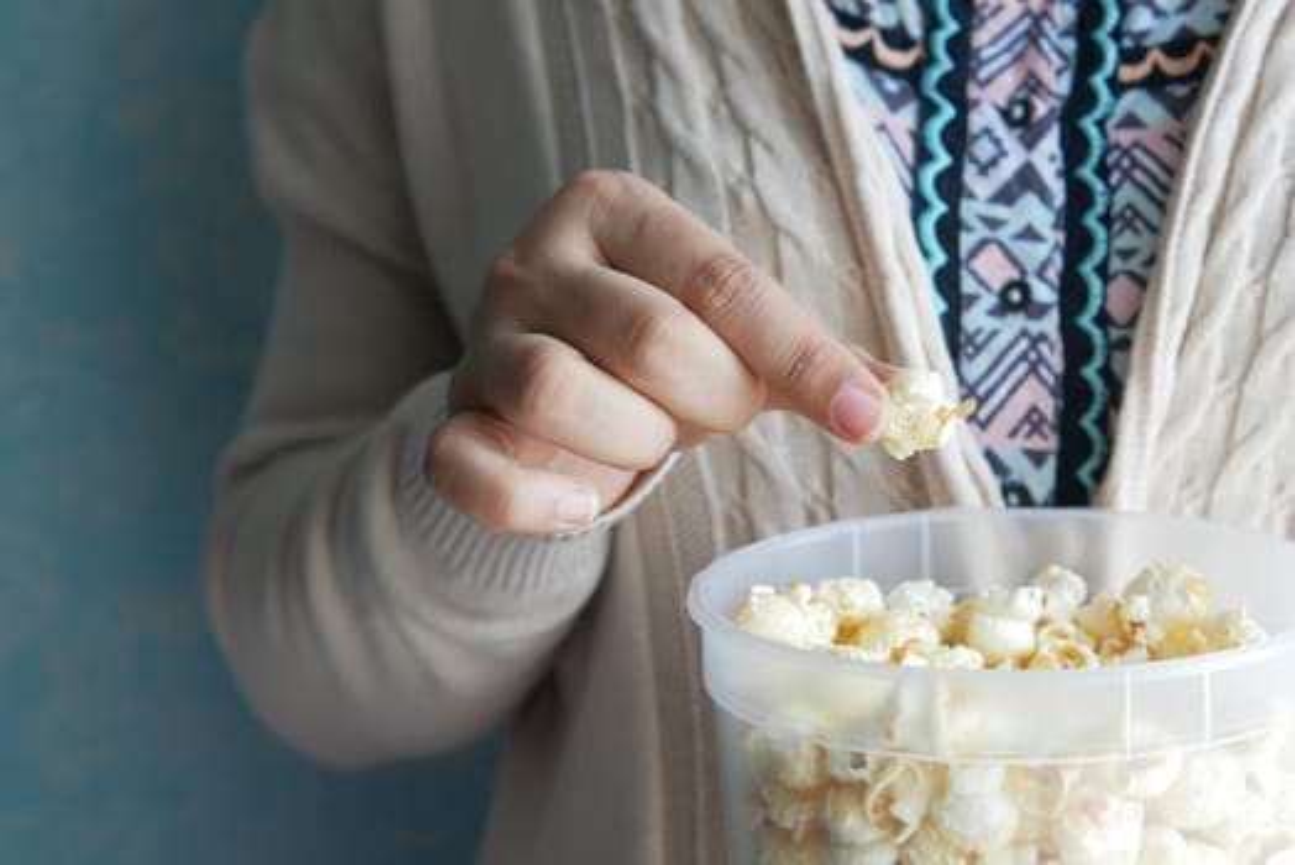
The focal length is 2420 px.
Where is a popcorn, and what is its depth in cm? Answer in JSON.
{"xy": [920, 413], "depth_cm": 62.8}
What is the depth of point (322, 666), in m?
0.86
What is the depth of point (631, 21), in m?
0.80
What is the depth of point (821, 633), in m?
0.61
